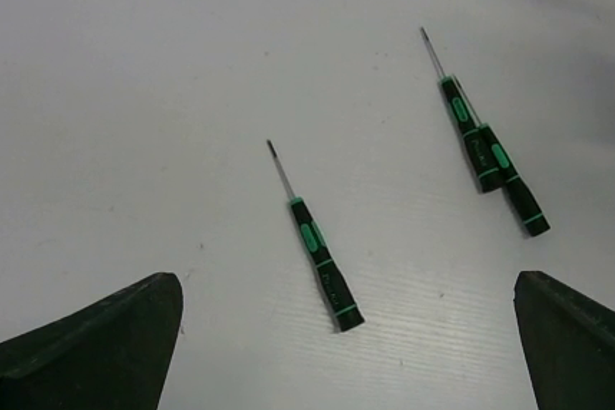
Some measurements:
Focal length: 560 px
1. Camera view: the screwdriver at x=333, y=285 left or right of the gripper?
Left!
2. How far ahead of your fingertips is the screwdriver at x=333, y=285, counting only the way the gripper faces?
That'd be 0.121 m.
